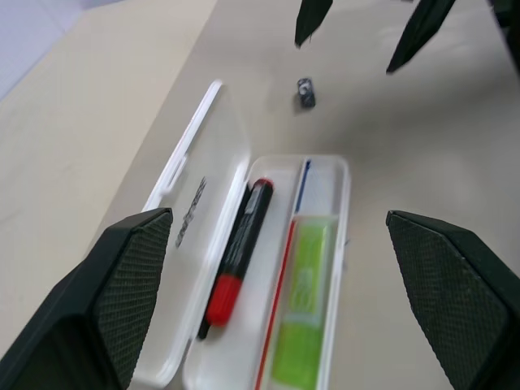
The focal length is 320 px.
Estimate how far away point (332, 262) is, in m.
0.213
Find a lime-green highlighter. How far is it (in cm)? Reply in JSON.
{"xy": [295, 367], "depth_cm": 18.0}
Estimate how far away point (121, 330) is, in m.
0.065
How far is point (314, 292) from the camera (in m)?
0.203
